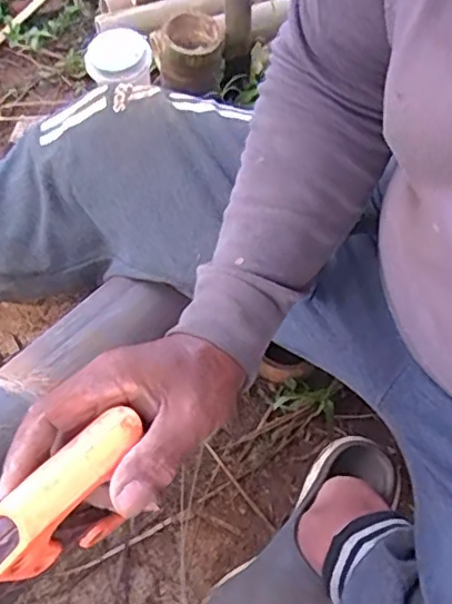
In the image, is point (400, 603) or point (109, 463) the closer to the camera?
point (109, 463)

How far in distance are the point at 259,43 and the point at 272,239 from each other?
25.52 inches

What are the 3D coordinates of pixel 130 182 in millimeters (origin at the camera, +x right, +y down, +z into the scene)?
(-86, -106, 562)

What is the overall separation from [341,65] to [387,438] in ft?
1.351

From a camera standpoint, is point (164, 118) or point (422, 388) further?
point (164, 118)

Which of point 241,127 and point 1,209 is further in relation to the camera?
point 1,209

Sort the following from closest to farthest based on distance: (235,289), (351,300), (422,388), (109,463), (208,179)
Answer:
(109,463) → (235,289) → (422,388) → (351,300) → (208,179)

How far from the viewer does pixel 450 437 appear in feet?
1.278

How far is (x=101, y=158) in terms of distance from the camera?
57.4 cm

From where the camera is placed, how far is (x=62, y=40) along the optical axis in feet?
3.371

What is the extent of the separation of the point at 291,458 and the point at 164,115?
0.358 metres

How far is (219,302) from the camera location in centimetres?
37.3

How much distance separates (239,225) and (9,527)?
0.218m

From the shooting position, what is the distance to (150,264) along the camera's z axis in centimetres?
57.2

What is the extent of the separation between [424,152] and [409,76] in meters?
0.035

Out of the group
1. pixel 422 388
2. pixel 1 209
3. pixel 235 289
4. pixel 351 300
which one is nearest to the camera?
pixel 235 289

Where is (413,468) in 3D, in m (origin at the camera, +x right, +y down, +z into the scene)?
(0.128, 0.114, 0.432)

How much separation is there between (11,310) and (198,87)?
407 mm

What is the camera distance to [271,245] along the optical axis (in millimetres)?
383

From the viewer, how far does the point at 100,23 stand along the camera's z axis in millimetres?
946

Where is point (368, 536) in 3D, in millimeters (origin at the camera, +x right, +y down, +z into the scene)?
(107, 177, 476)

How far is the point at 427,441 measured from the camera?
16.11 inches

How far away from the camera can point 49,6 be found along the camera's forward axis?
1.056 m
